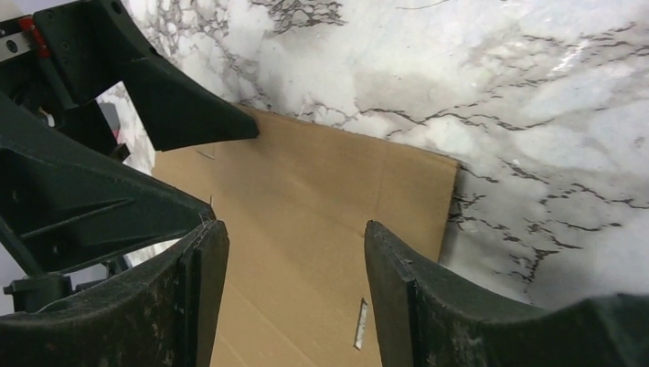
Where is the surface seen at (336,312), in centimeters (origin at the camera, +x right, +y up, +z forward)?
(0.7, -7.1, 21.9)

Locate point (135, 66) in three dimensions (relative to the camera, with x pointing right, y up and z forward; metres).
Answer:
(-0.116, 0.072, 0.236)

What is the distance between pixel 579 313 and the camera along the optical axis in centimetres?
3.6

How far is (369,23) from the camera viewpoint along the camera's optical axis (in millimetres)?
184

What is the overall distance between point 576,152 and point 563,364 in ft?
0.35

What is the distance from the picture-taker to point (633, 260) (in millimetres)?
118

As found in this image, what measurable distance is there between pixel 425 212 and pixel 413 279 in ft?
0.28

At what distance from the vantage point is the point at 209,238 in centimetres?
12.1

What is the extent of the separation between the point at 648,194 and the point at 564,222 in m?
0.02

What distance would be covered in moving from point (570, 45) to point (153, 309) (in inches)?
5.42

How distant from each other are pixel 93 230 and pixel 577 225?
0.19m

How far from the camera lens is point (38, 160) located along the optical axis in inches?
5.77

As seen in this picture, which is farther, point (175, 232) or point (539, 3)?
point (175, 232)

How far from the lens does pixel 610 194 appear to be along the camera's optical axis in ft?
0.39

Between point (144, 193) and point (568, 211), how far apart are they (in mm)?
158

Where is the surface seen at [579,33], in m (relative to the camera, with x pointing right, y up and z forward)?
(0.077, 0.046, 0.122)

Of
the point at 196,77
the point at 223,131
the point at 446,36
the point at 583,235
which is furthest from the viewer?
the point at 196,77

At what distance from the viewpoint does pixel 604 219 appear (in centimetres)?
12.2

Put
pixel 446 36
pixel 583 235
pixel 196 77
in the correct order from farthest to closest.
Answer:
1. pixel 196 77
2. pixel 446 36
3. pixel 583 235

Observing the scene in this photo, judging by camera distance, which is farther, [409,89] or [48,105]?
[48,105]

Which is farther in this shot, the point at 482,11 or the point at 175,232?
the point at 175,232

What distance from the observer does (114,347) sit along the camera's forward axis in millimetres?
63

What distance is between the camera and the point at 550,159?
0.431ft
